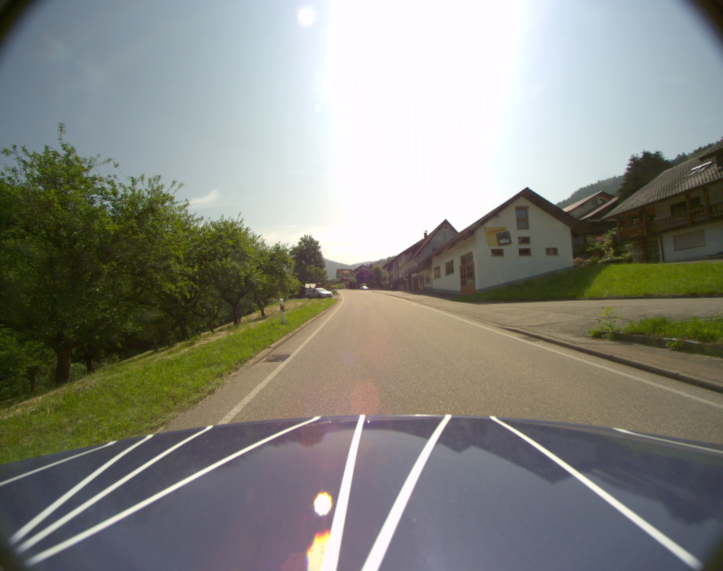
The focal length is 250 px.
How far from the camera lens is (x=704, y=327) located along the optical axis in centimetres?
529

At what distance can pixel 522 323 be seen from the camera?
30.4ft

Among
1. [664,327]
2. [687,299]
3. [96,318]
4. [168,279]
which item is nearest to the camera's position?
[664,327]

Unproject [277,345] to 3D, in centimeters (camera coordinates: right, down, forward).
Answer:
(-243, 163, 726)

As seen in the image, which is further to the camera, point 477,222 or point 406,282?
point 406,282

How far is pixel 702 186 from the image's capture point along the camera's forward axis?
1899 centimetres

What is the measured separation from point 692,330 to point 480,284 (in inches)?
664

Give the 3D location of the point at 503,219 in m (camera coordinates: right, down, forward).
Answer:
(12.22, -5.94, 22.06)

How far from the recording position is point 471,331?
8775mm

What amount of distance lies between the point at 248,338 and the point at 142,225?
13.7 feet

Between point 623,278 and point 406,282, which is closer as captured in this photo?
point 623,278

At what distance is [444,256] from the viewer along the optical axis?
29.5m

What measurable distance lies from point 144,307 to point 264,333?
29.2ft

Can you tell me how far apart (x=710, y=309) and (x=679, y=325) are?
9.47 feet

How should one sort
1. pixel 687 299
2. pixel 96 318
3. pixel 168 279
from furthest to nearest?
pixel 687 299
pixel 168 279
pixel 96 318

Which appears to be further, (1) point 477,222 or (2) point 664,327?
(1) point 477,222

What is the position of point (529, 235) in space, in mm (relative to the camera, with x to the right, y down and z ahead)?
(14492, -4566, 22083)

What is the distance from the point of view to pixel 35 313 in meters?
6.14

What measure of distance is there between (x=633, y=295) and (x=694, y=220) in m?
17.9

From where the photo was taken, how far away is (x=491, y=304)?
1617 cm

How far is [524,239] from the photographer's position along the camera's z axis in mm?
23420

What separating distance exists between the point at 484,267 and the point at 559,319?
44.0 feet

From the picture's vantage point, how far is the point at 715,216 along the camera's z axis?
767 inches
